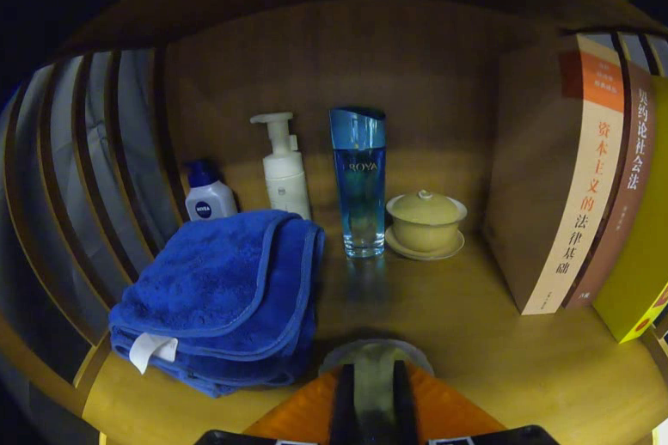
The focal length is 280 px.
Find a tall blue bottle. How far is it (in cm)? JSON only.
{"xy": [358, 183], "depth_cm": 28.2}
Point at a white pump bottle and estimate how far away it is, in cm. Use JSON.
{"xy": [283, 165], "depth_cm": 29.5}
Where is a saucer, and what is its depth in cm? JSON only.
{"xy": [425, 256], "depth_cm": 31.5}
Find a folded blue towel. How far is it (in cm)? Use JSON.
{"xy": [223, 300], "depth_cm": 17.6}
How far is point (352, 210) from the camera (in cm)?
30.8
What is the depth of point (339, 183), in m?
0.29
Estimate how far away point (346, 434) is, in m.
0.08
